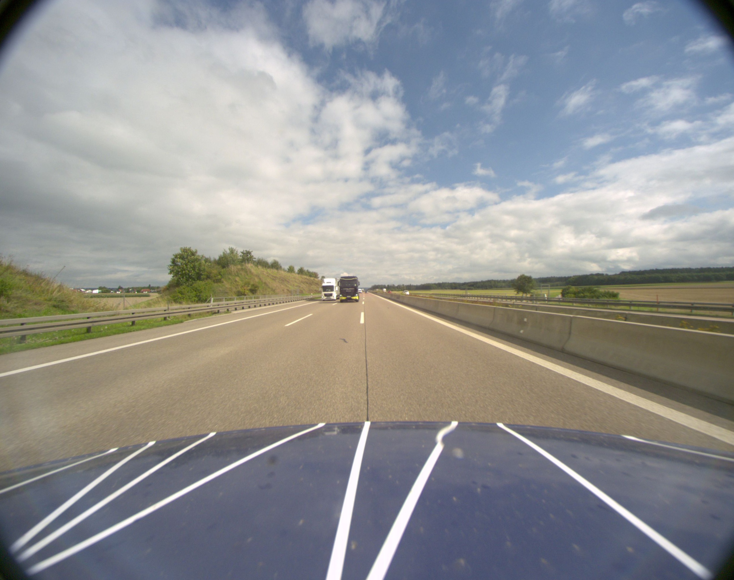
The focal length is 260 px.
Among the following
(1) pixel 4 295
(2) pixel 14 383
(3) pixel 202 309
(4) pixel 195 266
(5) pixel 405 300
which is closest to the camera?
(2) pixel 14 383

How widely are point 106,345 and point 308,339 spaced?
7.30 m

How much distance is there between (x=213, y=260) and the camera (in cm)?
5327

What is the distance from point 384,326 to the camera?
37.6 feet

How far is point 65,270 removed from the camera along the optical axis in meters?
15.7

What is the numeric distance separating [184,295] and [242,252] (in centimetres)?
2684

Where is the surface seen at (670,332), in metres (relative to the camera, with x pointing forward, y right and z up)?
(5.79, 6.80, -0.89)

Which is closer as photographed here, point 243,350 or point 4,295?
point 243,350

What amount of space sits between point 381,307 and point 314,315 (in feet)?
24.7

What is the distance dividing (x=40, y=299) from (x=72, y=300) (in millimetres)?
1945

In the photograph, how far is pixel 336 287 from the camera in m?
45.2

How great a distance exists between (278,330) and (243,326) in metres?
2.78

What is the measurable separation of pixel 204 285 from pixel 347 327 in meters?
42.9

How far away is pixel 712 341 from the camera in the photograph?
4985 mm

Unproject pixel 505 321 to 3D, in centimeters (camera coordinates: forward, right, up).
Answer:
(850, 453, -95)

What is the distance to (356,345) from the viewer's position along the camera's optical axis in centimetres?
784

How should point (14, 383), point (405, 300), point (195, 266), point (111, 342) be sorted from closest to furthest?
point (14, 383)
point (111, 342)
point (405, 300)
point (195, 266)

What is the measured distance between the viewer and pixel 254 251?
6662 cm

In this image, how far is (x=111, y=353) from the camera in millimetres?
7794

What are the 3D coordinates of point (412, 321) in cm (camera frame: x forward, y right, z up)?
(1281, 220, -144)

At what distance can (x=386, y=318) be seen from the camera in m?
14.9

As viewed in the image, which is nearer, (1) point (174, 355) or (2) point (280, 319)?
(1) point (174, 355)

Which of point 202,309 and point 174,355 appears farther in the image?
point 202,309
